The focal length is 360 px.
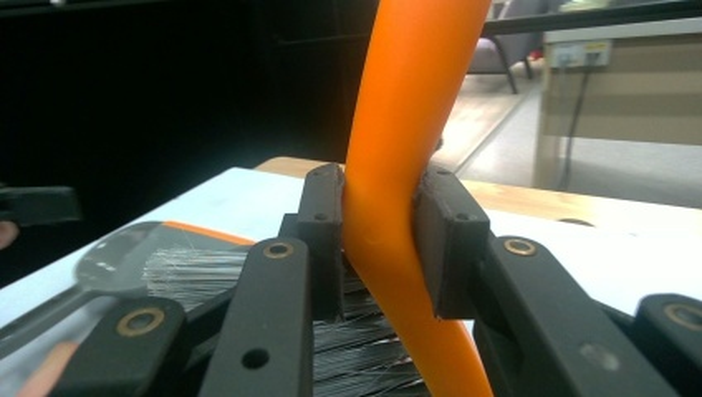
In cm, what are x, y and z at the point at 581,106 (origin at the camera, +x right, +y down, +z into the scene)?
(84.1, -33.3, 129.8)

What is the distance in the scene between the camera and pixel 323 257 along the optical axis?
7.7cm

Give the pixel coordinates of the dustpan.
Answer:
(149,255)

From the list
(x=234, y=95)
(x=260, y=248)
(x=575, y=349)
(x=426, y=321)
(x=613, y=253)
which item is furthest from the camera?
(x=234, y=95)

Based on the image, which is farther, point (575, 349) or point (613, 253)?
point (613, 253)

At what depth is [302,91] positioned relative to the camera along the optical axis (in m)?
1.381

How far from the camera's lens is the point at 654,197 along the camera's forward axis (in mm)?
1285

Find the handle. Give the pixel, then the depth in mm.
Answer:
[406, 166], 85 mm

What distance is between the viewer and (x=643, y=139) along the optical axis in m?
1.214

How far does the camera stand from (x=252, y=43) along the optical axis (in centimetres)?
127.2

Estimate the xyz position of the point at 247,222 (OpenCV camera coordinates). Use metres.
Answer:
(-0.138, 0.033, 0.482)

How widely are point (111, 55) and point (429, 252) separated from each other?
1116 millimetres

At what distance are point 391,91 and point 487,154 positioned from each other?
2.210 meters

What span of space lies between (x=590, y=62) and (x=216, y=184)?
1.316 metres

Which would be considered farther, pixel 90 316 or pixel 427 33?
pixel 90 316

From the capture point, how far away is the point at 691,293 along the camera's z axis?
0.906 feet

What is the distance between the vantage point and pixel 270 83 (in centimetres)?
133.3

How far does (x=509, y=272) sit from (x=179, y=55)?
1.226 m

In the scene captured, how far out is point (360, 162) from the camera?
0.088m
